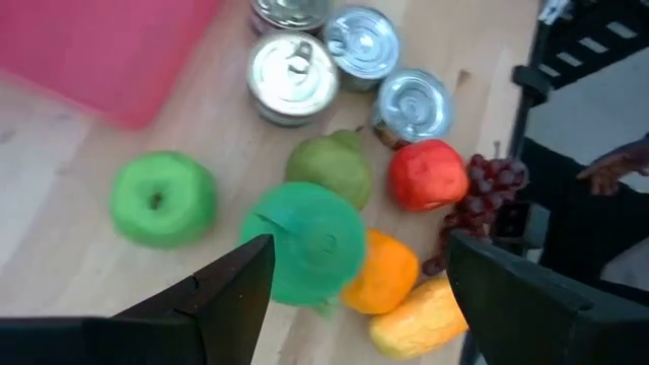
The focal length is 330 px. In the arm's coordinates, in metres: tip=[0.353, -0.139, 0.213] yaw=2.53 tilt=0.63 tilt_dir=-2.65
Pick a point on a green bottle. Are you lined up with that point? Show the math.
Green bottle: pixel (308, 241)
Going straight down, the gripper lands at: (308, 247)
Error right in the image ~ 0.000 m
Error up in the image ~ 0.004 m
Image right, in the arm's axes = (cos(yaw), sin(yaw)) = (cos(2.53), sin(2.53)) = (-0.819, 0.574)
Image up, in the arm's axes = (-sin(yaw), cos(yaw)) = (-0.574, -0.819)
Move = error right * image right + error up * image up = 0.000 * (-0.819, 0.574) + 0.004 * (-0.574, -0.819) = (-0.002, -0.003) m
Goal = tip + move = (0.353, -0.139) + (-0.002, -0.003) = (0.351, -0.142) m
Length of the move = sqrt((-0.002)**2 + (-0.003)**2) = 0.004 m
Lined up (within 0.02 m)? 0.004 < 0.02, so yes
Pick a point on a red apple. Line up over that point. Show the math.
Red apple: pixel (427, 174)
Going straight down, the gripper lands at: (308, 247)
Error right in the image ~ 0.129 m
Error up in the image ~ 0.066 m
Image right, in the arm's axes = (cos(yaw), sin(yaw)) = (cos(2.53), sin(2.53)) = (-0.819, 0.574)
Image up, in the arm's axes = (-sin(yaw), cos(yaw)) = (-0.574, -0.819)
Move = error right * image right + error up * image up = 0.129 * (-0.819, 0.574) + 0.066 * (-0.574, -0.819) = (-0.144, 0.020) m
Goal = tip + move = (0.353, -0.139) + (-0.144, 0.020) = (0.209, -0.119) m
Length of the move = sqrt((-0.144)**2 + 0.020**2) = 0.145 m
Lined up to begin with (within 0.02 m)? 0.145 >= 0.02, so no
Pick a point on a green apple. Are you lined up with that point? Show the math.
Green apple: pixel (162, 199)
Going straight down, the gripper lands at: (308, 247)
Error right in the image ~ -0.084 m
Error up in the image ~ 0.035 m
Image right, in the arm's axes = (cos(yaw), sin(yaw)) = (cos(2.53), sin(2.53)) = (-0.819, 0.574)
Image up, in the arm's axes = (-sin(yaw), cos(yaw)) = (-0.574, -0.819)
Move = error right * image right + error up * image up = -0.084 * (-0.819, 0.574) + 0.035 * (-0.574, -0.819) = (0.049, -0.077) m
Goal = tip + move = (0.353, -0.139) + (0.049, -0.077) = (0.402, -0.216) m
Length of the move = sqrt(0.049**2 + (-0.077)**2) = 0.091 m
Lined up (within 0.02 m)? 0.091 >= 0.02, so no
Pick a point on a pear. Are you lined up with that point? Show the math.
Pear: pixel (331, 171)
Going straight down, the gripper lands at: (308, 247)
Error right in the image ~ 0.039 m
Error up in the image ~ 0.063 m
Image right, in the arm's axes = (cos(yaw), sin(yaw)) = (cos(2.53), sin(2.53)) = (-0.819, 0.574)
Image up, in the arm's axes = (-sin(yaw), cos(yaw)) = (-0.574, -0.819)
Move = error right * image right + error up * image up = 0.039 * (-0.819, 0.574) + 0.063 * (-0.574, -0.819) = (-0.068, -0.029) m
Goal = tip + move = (0.353, -0.139) + (-0.068, -0.029) = (0.285, -0.168) m
Length of the move = sqrt((-0.068)**2 + (-0.029)**2) = 0.074 m
Lined up (within 0.02 m)? 0.074 >= 0.02, so no
